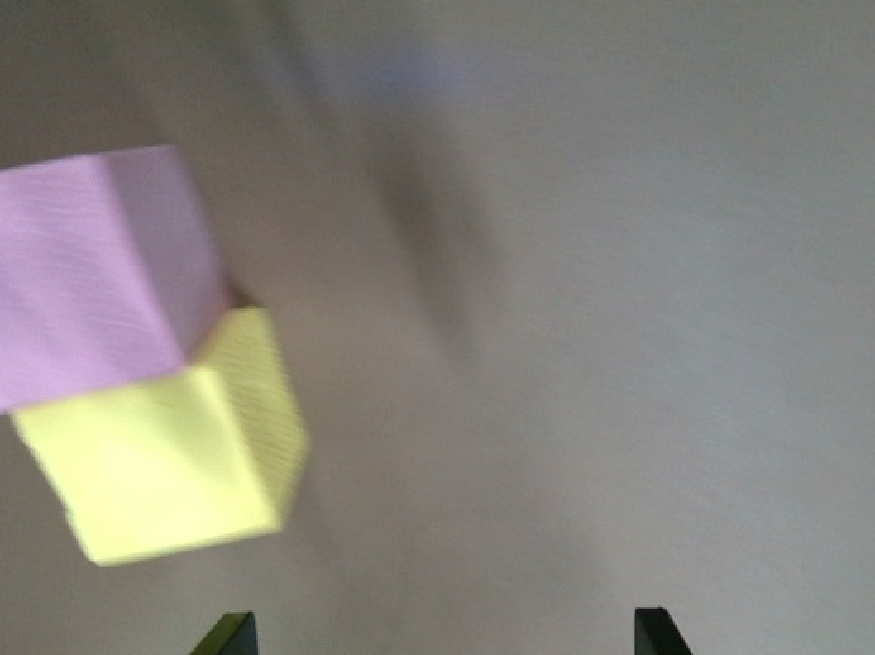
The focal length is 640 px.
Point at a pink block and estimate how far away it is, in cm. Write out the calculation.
Pixel: (91, 275)
Opposite edges: (57, 161), (102, 388)
Apparent span = sqrt((102 - 57)**2 + (388 - 161)**2) = 231 px
Actual span ~ 5.9 cm
Distance from the camera = focal length * actual span / apparent span = 640 * 5.9 / 231 = 16.3 cm
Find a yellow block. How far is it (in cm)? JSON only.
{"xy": [186, 460], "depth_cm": 20.0}
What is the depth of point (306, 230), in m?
0.223
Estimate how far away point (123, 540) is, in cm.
20.8
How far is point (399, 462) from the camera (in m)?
0.265
